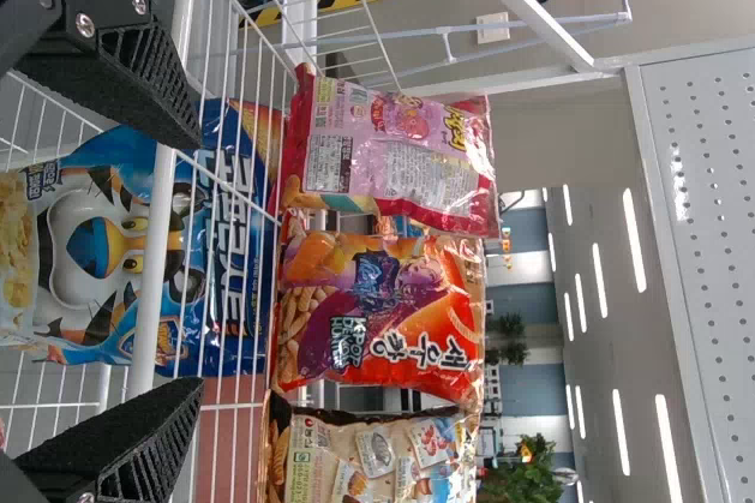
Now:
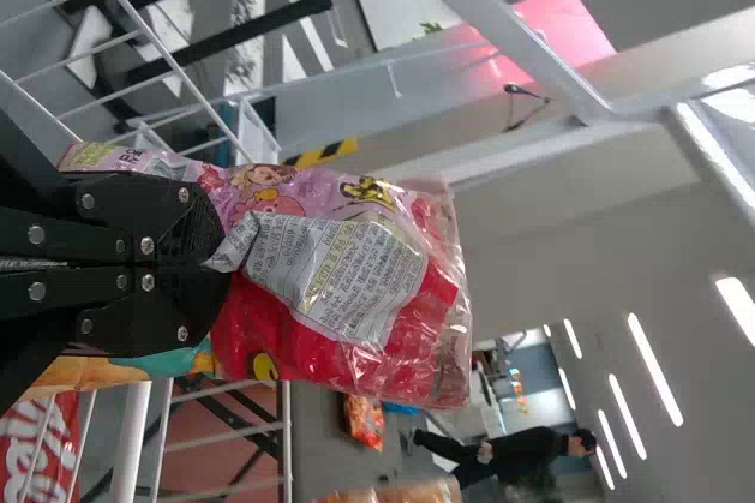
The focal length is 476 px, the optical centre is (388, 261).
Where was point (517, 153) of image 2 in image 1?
[536, 81]
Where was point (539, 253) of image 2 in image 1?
[550, 124]
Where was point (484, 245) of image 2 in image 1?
[502, 110]
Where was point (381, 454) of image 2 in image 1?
hidden
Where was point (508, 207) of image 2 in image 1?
hidden
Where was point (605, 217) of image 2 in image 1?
[615, 99]
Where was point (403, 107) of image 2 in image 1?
out of view
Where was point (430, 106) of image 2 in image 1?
out of view
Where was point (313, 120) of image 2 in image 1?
out of view
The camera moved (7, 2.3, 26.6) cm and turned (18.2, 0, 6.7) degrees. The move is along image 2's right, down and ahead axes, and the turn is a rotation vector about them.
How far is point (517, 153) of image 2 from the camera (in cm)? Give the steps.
Match in image 1: (536, 81)
Lens distortion: small
Corrected for the turn = (536, 81) rotated by (-18.2, 0, -6.7) degrees = (514, 225)
Parallax in y = 225 − 153 = 72 px
Pixels from centre = 225 − 261 = -36 px
Depth = (focal length × move down − pixels from centre × move ahead) ÷ parallax = (476 × 2.3 − (-36) × 26.6) ÷ 72 = (1094.8 − (-957.6)) ÷ 72 = 2052.4 ÷ 72 = 28.5 cm
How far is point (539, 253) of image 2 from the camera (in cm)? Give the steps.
Match in image 1: (550, 124)
Lens distortion: small
Corrected for the turn = (550, 124) rotated by (-18.2, 0, -6.7) degrees = (535, 261)
Parallax in y = 261 − 253 = 8 px, too small to triangulate
Depth by eye ≈ 160.2 cm
